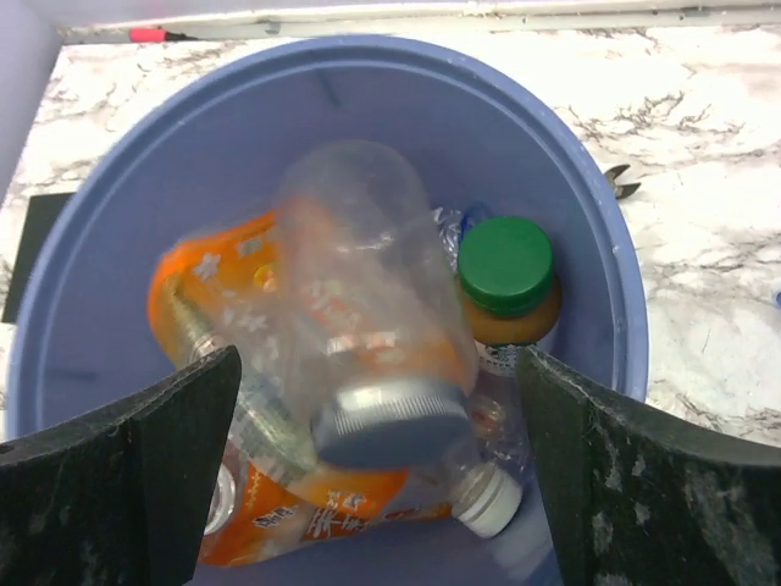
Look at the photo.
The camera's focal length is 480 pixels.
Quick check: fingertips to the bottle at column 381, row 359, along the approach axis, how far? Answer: Roughly 0.6cm.
